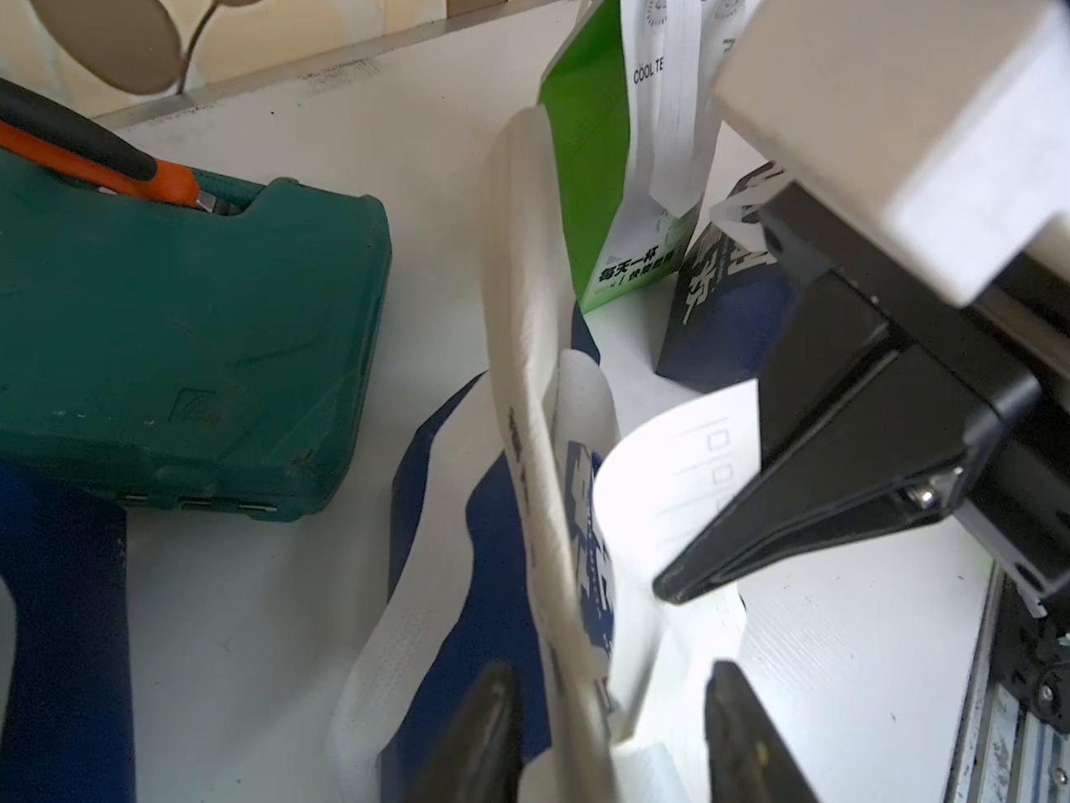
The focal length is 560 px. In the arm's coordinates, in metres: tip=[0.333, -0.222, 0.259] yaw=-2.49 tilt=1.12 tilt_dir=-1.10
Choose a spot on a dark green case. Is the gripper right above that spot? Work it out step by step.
Dark green case: pixel (131, 343)
Spot straight below the gripper: (449, 760)
Offset right in the picture ~ -0.183 m
Offset up in the picture ~ 0.154 m
Picture right, in the arm's axes = (cos(yaw), sin(yaw)) = (cos(-2.49), sin(-2.49)) = (-0.795, -0.606)
Picture up, in the arm's axes = (-sin(yaw), cos(yaw)) = (0.606, -0.795)
Move = offset right * picture right + offset up * picture up = -0.183 * (-0.795, -0.606) + 0.154 * (0.606, -0.795) = (0.239, -0.012) m
Goal = tip + move = (0.333, -0.222) + (0.239, -0.012) = (0.572, -0.234) m
Distance to move = sqrt(0.239**2 + (-0.012)**2) = 0.239 m
Lined up (within 0.02 m)? 0.239 >= 0.02, so no
